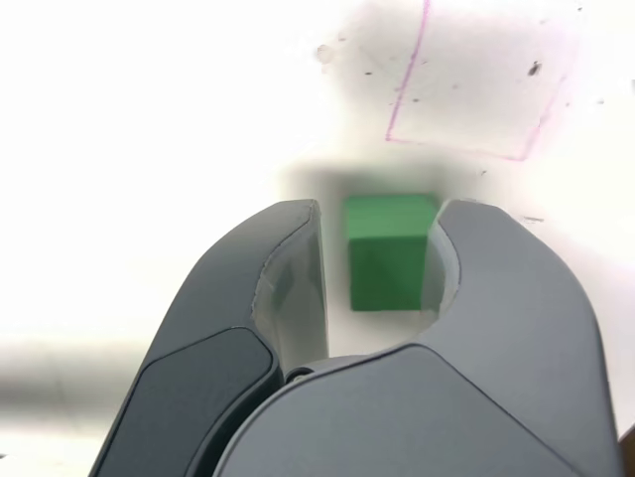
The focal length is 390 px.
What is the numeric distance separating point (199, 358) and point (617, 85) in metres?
0.186

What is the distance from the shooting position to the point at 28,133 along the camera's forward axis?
0.602ft

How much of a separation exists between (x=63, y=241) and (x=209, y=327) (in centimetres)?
18.4

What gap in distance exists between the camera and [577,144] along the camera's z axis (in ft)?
0.552

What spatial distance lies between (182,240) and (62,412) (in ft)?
0.686

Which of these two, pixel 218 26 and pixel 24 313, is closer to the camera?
pixel 218 26

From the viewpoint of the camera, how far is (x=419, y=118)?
0.167 metres

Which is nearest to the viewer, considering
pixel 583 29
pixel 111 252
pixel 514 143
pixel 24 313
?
pixel 583 29

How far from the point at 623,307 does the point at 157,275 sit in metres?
0.262

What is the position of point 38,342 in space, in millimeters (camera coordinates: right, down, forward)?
(-189, 70, 262)

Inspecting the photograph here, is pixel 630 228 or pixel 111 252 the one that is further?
pixel 111 252

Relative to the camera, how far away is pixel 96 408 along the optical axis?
29.7 cm

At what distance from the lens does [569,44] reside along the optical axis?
149 millimetres

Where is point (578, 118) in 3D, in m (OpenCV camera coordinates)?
(0.112, -0.051, 0.162)

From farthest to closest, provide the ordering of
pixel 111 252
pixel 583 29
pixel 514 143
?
pixel 111 252 → pixel 514 143 → pixel 583 29

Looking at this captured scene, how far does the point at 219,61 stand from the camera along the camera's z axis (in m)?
0.161

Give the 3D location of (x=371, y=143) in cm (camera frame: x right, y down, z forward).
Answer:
(2.6, -4.3, 17.5)

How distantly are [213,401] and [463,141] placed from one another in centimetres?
15.2

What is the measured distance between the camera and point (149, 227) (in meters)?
0.206

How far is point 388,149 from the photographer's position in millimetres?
175

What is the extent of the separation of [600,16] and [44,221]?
0.894 ft

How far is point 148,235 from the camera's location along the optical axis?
0.686 ft

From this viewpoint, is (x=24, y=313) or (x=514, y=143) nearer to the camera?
(x=514, y=143)
